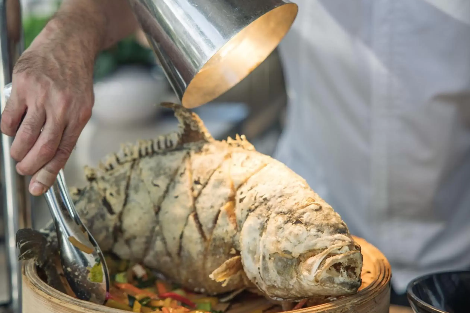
the metal serving spoon length estimate = 254 mm
the whole fried fish est. width = 180 mm
the whole fried fish located at 218,217 ↔ the metal serving spoon located at 76,243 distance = 159 mm
